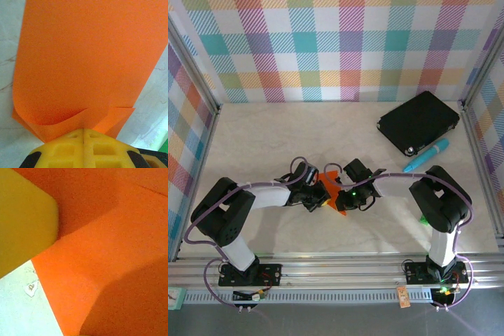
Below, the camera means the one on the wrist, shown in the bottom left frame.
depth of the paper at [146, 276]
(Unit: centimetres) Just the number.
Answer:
7.2
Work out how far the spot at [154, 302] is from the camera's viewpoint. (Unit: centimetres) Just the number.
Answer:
7.2
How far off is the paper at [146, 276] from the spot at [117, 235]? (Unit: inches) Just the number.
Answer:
0.6
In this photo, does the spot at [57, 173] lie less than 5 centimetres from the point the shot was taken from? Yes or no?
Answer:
no
